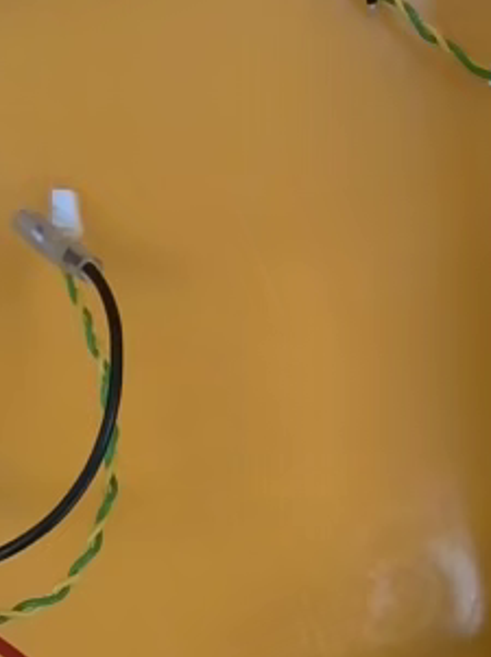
What is the distance between the camera and the spot at 22,642?
Options: 82.9 cm | 38.0 cm | 181.2 cm | 17.4 cm
=> 17.4 cm
How far from the camera would you say the spot at 393,343 is?
Options: 9.6 cm | 18.3 cm
=> 18.3 cm
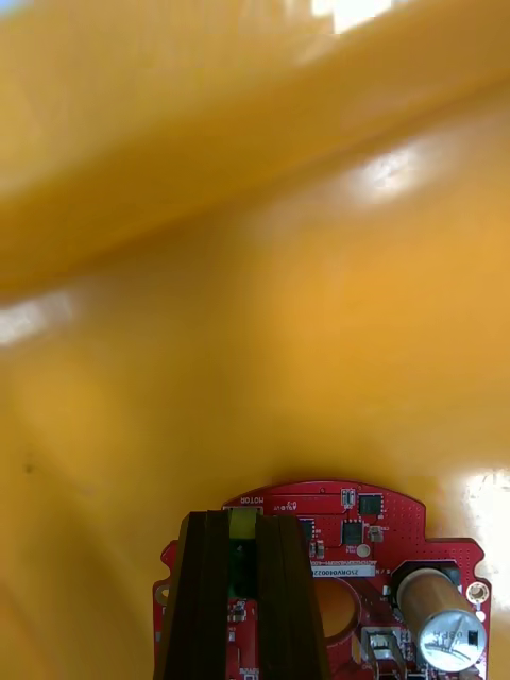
What is the distance between the camera and the spot at 485,576?
Options: 20.5 cm | 8.1 cm | 5.1 cm | 12.9 cm
=> 12.9 cm
How far from the camera would you say the spot at 113,611 is?
Options: 14.5 cm | 26.8 cm
=> 14.5 cm
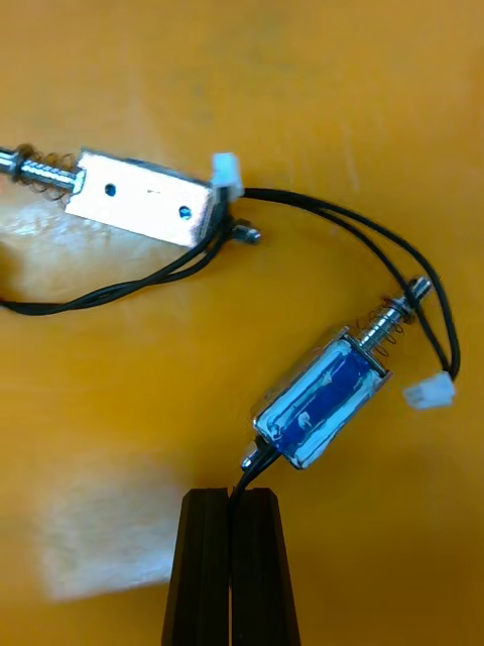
What is the distance between the camera and the spot at 280,33?
Options: 8.8 cm | 4.2 cm
=> 8.8 cm
How far from the camera would you say the spot at 175,273 is?
Options: 18.4 cm | 3.9 cm | 1.8 cm | 8.5 cm
=> 8.5 cm
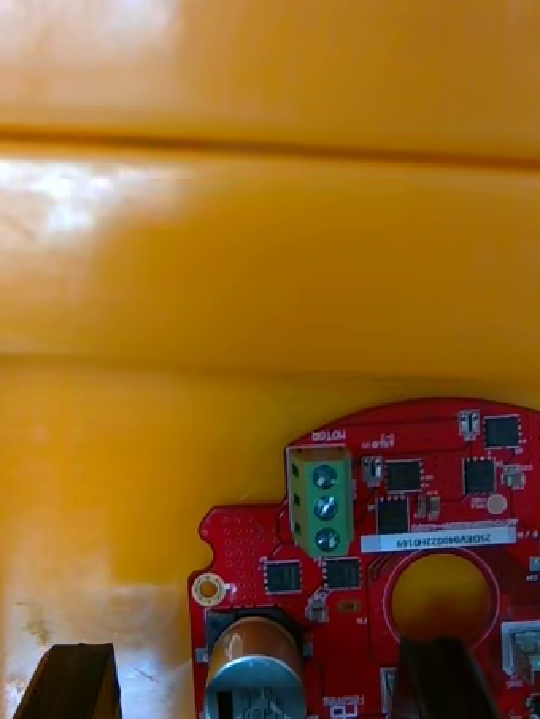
What is the distance between the camera and the spot at 111,408?
Options: 19.8 cm | 11.2 cm
=> 11.2 cm
How far from the camera would you say the spot at 42,276 is?
Options: 4.4 cm | 2.3 cm | 8.7 cm
=> 4.4 cm
